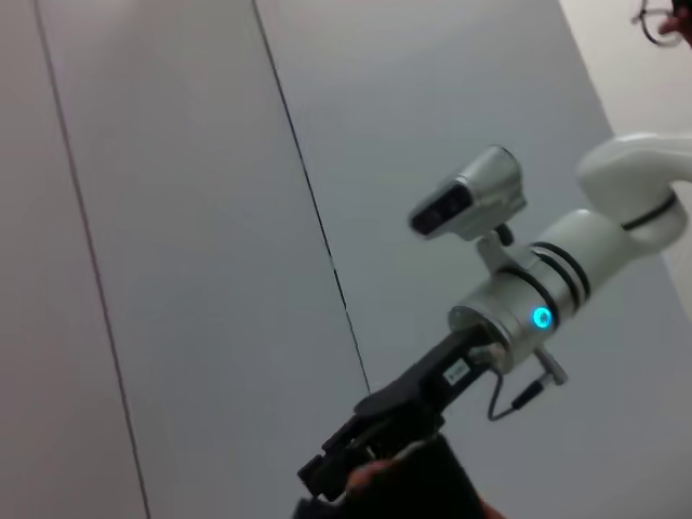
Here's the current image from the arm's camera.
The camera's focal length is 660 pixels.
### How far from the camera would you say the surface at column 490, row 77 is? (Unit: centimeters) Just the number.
87.3

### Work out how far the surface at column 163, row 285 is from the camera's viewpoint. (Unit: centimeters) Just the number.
65.8

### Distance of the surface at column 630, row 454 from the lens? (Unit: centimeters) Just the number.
77.0

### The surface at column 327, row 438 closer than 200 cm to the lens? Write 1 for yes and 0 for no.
1

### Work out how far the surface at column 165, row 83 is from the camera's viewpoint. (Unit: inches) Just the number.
30.7

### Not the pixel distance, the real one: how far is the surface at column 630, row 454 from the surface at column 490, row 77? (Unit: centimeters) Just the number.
49.8

